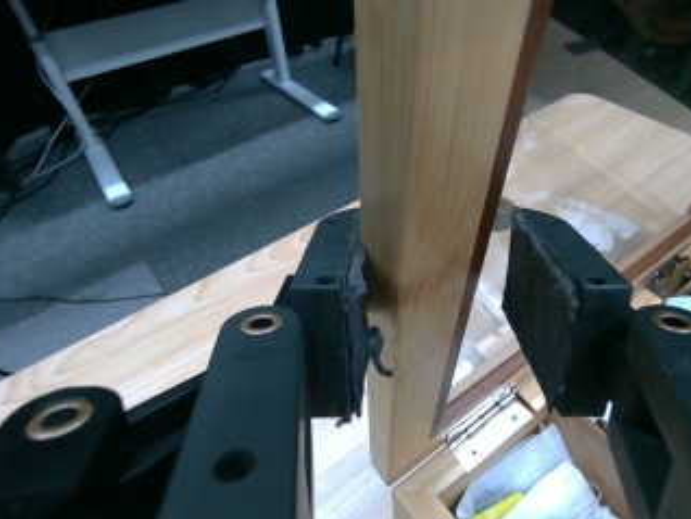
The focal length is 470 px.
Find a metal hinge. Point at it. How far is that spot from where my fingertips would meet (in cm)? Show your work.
Where the fingertips would meet: pixel (448, 269), depth ≈ 11.2 cm
Metal hinge: pixel (500, 415), depth ≈ 19.5 cm
Ahead = object depth - fingertip depth = 19.5 - 11.2 = 8.3 cm
Right of the fingertips ≈ 2.9 cm
Down from the fingertips ≈ 6.2 cm
Straight-line distance = √(ahead² + right² + down²) = √(8.3² + 2.9² + 6.2²) = 10.8 cm
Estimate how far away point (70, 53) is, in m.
1.46
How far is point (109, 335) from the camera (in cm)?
31.3
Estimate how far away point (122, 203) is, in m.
1.44
